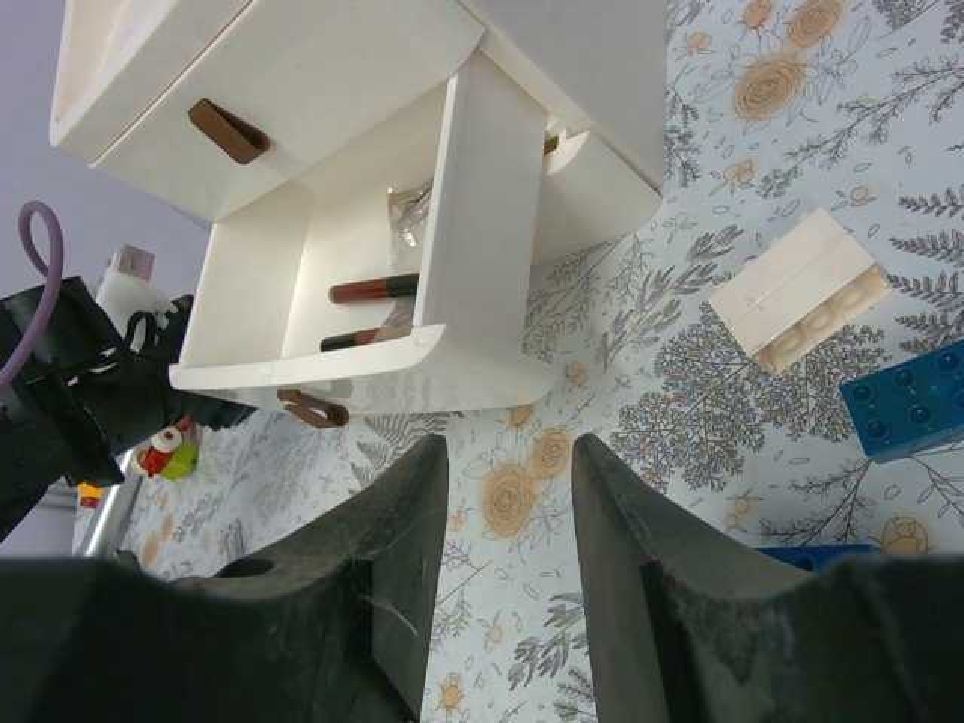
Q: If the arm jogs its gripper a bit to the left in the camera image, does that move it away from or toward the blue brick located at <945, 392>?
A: Away from
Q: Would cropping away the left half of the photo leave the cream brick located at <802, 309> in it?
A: Yes
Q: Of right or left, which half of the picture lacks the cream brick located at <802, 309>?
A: Left
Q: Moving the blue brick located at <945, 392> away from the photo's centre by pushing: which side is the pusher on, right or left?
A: Left
